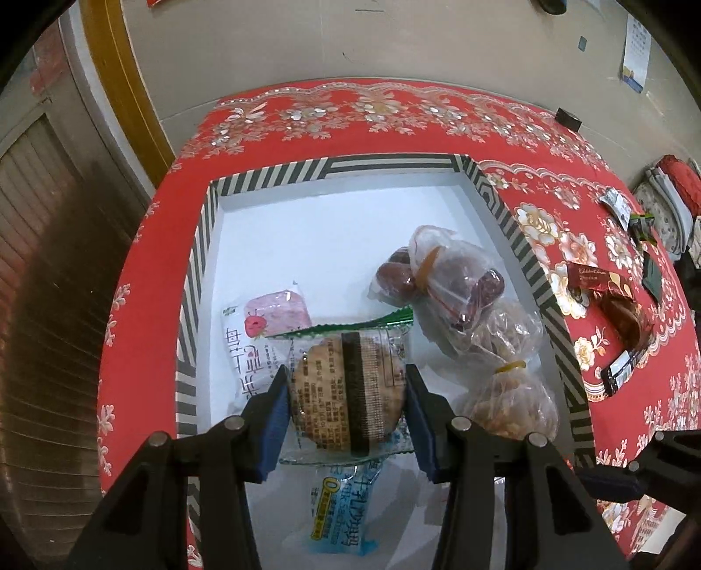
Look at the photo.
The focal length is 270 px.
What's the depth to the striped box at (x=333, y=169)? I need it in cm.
19.6
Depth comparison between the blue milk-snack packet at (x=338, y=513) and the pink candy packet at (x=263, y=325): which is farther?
pink candy packet
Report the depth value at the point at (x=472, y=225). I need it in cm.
20.1
